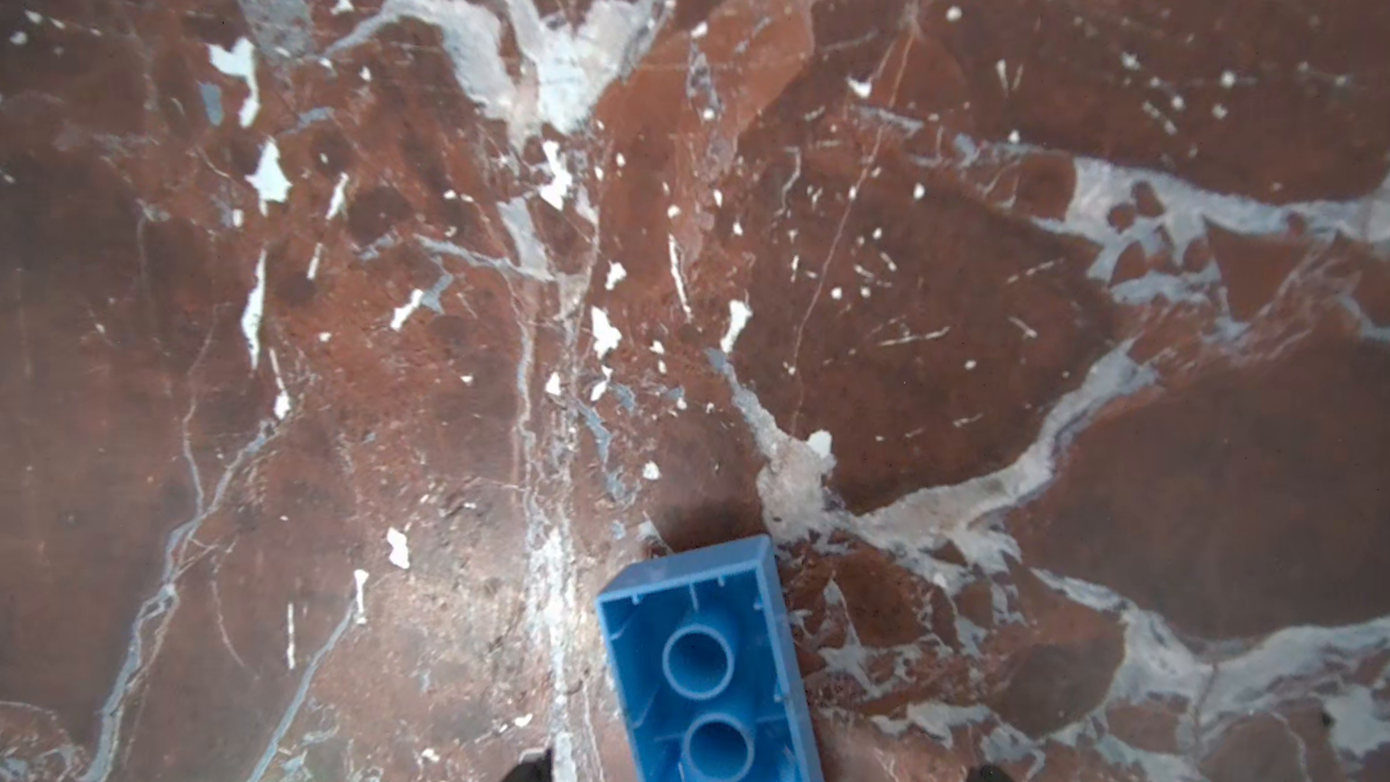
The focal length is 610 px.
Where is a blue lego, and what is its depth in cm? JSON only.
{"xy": [695, 622], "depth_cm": 10.9}
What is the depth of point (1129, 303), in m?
0.118
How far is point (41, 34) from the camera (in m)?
0.137
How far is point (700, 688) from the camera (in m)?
0.111
